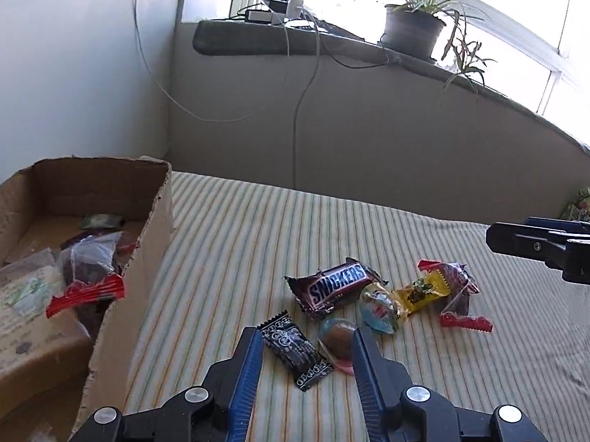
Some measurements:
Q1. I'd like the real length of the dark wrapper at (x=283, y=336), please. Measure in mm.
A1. 51 mm

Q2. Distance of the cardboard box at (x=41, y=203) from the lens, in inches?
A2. 8.9 in

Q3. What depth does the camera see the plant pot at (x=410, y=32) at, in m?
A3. 0.517 m

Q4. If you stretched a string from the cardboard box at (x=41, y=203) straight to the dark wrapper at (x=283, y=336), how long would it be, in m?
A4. 0.275 m

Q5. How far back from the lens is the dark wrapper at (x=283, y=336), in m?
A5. 0.194 m

